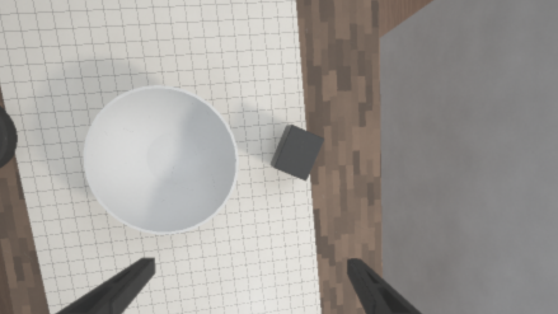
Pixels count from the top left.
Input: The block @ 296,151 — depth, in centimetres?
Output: 38.8
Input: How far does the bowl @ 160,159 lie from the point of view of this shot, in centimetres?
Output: 41.7
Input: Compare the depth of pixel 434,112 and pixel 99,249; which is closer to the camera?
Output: pixel 99,249
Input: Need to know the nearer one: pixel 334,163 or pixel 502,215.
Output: pixel 334,163
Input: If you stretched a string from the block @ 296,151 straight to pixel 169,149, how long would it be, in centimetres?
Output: 16.2
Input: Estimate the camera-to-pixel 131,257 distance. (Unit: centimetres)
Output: 42.3
